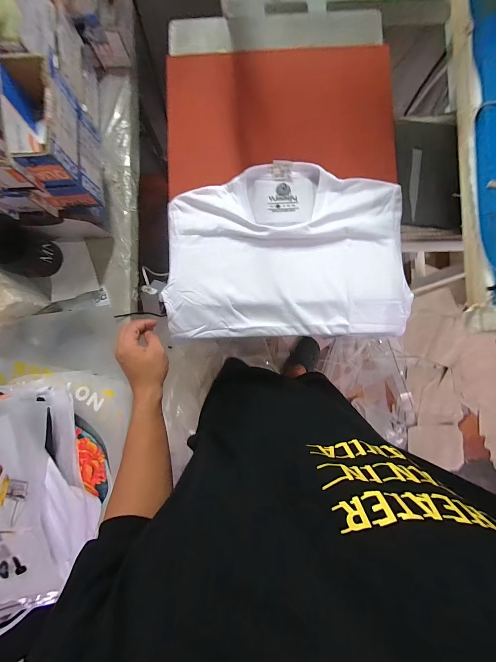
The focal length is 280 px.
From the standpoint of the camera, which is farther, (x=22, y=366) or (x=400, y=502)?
(x=22, y=366)

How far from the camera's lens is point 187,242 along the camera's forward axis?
0.487m

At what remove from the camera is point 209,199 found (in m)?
0.484

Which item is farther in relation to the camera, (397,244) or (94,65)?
(94,65)

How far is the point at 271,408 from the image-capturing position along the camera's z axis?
0.697m

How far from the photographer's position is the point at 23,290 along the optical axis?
56.3 cm

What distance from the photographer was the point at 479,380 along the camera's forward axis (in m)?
1.293

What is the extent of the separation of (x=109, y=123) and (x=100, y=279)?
14.50 inches

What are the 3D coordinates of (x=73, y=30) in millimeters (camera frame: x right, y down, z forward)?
(-335, -575, 537)

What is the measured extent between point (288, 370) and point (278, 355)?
8.2 cm

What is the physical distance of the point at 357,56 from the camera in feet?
1.534

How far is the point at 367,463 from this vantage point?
0.887 ft

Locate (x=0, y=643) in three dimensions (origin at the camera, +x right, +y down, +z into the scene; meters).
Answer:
(-0.564, 0.713, 0.639)

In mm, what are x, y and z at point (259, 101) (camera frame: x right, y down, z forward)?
(20, -399, 488)

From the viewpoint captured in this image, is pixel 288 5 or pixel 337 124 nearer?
pixel 337 124

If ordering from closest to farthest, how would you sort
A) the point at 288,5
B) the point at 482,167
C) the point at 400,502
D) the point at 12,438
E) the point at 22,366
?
the point at 400,502, the point at 482,167, the point at 12,438, the point at 22,366, the point at 288,5

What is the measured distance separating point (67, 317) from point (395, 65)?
120.1cm

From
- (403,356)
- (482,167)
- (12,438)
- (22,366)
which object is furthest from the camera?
(403,356)

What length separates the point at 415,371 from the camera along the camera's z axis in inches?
51.83

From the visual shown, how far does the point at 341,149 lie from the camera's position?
49.1 centimetres

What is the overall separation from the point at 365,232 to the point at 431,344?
1055 mm

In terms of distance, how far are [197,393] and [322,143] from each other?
25.37 inches

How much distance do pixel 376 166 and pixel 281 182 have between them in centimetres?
17.0
